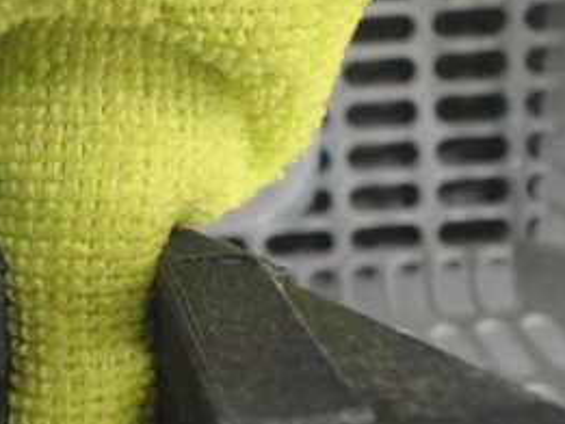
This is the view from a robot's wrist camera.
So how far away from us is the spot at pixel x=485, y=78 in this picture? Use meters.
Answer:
0.464 m
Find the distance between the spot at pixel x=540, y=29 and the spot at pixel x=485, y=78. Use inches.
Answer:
0.9 in
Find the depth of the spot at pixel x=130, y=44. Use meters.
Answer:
0.133 m
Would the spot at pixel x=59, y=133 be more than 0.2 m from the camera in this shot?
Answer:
Nope
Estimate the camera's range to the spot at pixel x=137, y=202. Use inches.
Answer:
5.3 in
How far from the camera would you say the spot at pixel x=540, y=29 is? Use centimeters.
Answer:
46.4 cm
